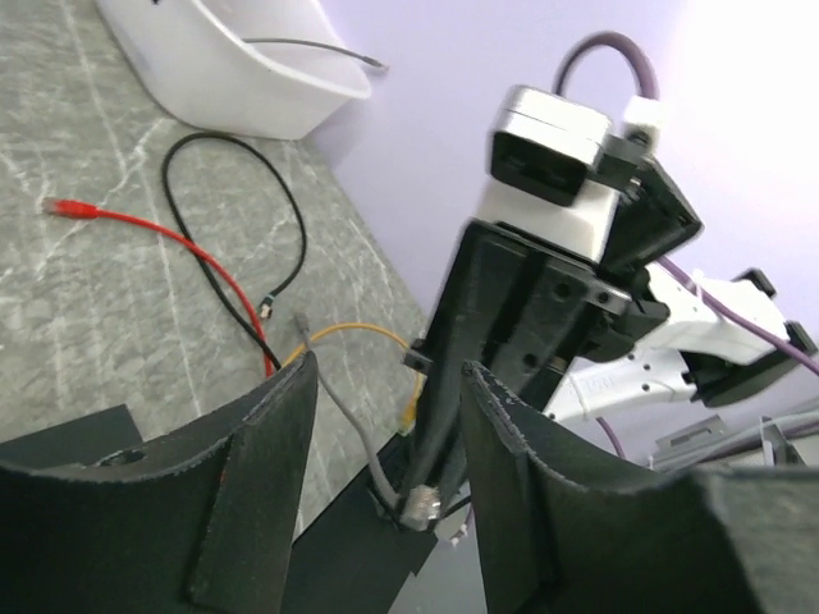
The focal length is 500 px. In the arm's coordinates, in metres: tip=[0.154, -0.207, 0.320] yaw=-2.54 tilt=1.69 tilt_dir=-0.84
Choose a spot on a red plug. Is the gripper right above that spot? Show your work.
Red plug: at (60, 207)
Going straight down, the gripper lands at: (5, 611)
Error right in the picture ≈ -0.127 m, ignoring height (the point only appears right of the landing spot because of the viewpoint)
Error up in the picture ≈ 0.279 m
Picture right, in the arm's axes = (cos(yaw), sin(yaw)) = (cos(-2.54), sin(-2.54)) = (-0.824, -0.566)
Picture up, in the arm's axes = (-sin(yaw), cos(yaw)) = (0.566, -0.824)
Move = error right × picture right + error up × picture up = -0.127 × (-0.824, -0.566) + 0.279 × (0.566, -0.824) = (0.263, -0.158) m
Goal = tip + move = (0.154, -0.207) + (0.263, -0.158) = (0.417, -0.365) m
Distance to move = √(0.263² + (-0.158)²) = 0.307 m
Lined up (within 0.02 m)? 0.307 ≥ 0.02, so no
